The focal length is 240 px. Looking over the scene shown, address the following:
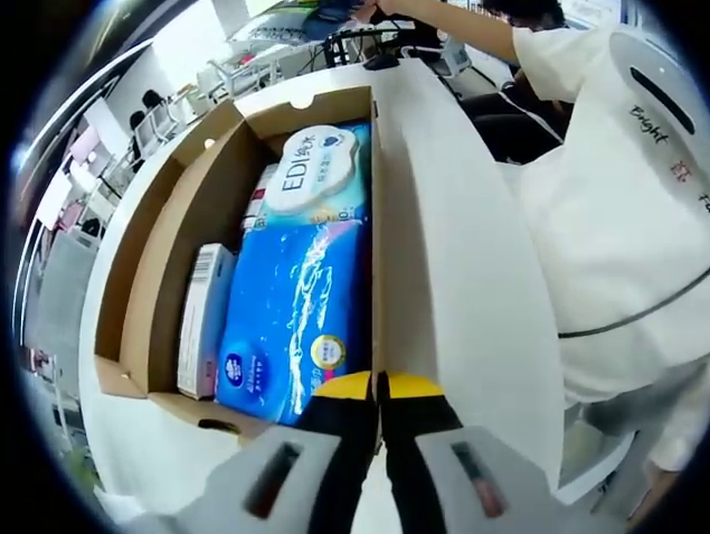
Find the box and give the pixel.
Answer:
[166, 261]

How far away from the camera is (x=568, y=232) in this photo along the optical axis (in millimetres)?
145

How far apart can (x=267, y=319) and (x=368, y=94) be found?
228 mm

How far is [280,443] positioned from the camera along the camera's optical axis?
2.09 inches

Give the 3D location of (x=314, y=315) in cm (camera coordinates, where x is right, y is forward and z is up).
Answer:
(-2.3, 13.0, -2.7)

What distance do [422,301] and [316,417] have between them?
0.434 ft

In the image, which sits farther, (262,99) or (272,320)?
(262,99)

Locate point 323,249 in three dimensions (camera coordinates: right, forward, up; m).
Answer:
(-0.020, 0.148, 0.011)

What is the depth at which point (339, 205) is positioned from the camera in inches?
6.58

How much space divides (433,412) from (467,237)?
16.8cm

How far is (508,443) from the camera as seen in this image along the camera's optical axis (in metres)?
0.11

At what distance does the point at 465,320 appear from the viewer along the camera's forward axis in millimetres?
166

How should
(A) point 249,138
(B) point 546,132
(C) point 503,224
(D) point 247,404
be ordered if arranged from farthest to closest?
(B) point 546,132 > (A) point 249,138 > (C) point 503,224 > (D) point 247,404

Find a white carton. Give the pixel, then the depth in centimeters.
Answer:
(202, 317), 13.9 centimeters

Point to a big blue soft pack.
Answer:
(300, 311)

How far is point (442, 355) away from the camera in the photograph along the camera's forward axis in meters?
0.16

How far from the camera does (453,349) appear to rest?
0.520ft

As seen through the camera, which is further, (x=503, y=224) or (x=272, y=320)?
(x=503, y=224)

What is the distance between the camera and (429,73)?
0.39 metres

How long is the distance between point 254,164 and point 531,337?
33.1cm
